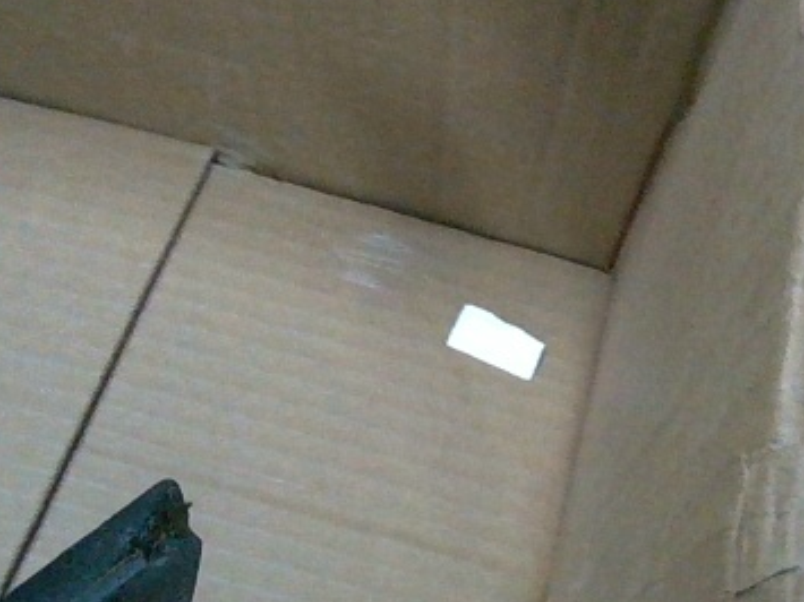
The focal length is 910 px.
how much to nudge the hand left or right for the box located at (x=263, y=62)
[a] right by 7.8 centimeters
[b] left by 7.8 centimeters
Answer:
b
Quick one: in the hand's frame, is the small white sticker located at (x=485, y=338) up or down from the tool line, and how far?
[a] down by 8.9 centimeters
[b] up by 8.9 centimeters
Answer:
a
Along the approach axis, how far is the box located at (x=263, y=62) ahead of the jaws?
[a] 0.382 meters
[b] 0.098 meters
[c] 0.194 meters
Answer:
c
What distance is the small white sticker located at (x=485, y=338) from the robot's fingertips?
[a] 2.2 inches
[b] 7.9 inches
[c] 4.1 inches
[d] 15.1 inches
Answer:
b
